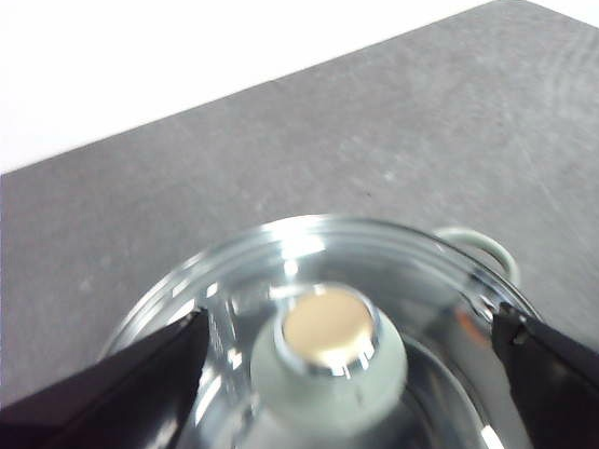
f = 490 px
In the plane at right angles to the fingers, the tool must move to align with the knob near [329, 356] by 0.009m left and 0.049m down.
In the gripper's forward direction, the gap from the tips to the knob near [329, 356] measures 0.052m.
